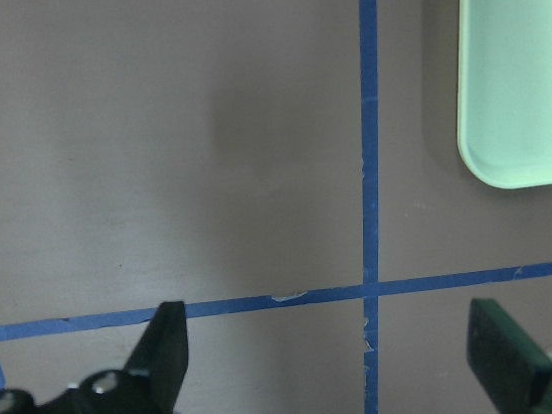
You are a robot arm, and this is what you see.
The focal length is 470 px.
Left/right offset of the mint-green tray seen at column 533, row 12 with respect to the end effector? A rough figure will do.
0.12 meters right
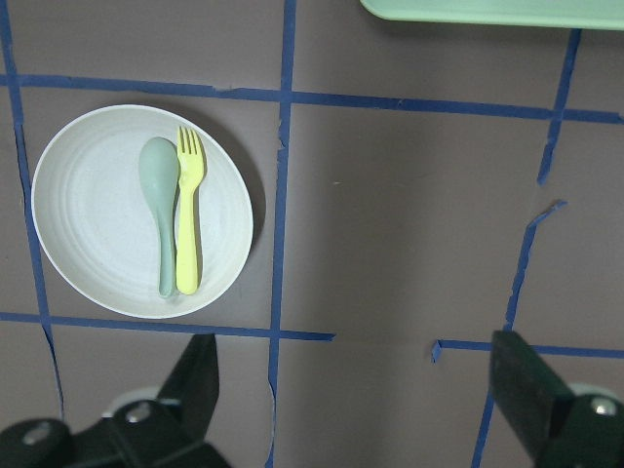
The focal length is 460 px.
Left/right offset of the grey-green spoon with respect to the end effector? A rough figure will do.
0.16 meters left
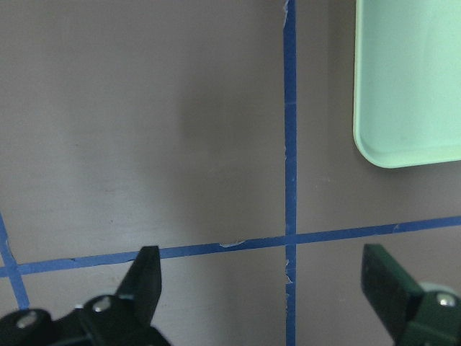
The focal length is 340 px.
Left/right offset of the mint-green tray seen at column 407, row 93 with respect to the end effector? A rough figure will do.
0.12 meters right
